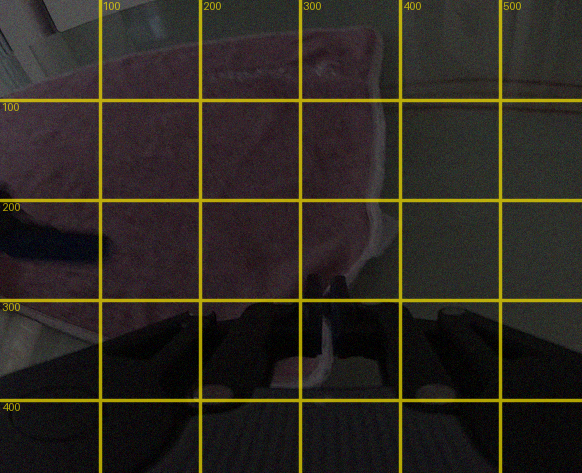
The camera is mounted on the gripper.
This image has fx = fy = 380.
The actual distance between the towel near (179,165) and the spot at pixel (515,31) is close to 34.4cm.
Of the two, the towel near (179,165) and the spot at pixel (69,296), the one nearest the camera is the spot at pixel (69,296).
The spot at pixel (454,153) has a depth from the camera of 22.9cm.
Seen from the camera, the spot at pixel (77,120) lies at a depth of 36.7cm.
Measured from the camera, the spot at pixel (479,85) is 25.7cm away.
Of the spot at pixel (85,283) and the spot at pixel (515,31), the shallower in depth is the spot at pixel (85,283).
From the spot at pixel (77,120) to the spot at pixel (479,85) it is 40.9cm.
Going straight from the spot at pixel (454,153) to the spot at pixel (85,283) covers 26.6cm.
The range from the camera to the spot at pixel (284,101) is 29.3cm.
